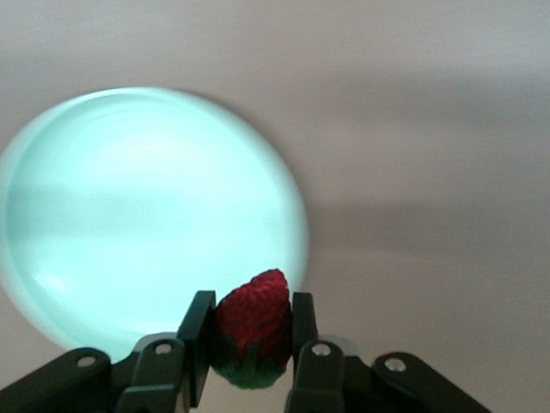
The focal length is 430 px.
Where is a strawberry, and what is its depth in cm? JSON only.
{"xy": [252, 317], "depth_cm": 13.7}
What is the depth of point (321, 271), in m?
0.302
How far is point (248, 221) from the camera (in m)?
0.284
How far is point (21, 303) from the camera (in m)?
0.287
